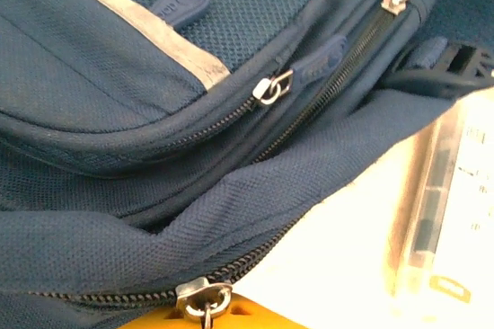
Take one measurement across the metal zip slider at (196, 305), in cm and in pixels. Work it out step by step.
True span ≈ 1.0 cm
Edge pixels: (177, 295), (218, 316)
Span in the image = √((218 - 177)² + (316 - 295)²) = 46 px
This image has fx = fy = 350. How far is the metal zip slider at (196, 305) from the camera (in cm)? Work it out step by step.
Distance = focal length · true span / span in the image = 350 · 1.0 / 46 = 7.6 cm
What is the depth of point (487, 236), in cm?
18.6
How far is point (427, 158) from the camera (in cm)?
20.4
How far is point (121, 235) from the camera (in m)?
0.068
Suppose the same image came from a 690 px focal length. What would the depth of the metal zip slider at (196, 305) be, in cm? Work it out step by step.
Distance = focal length · true span / span in the image = 690 · 1.0 / 46 = 15.0 cm
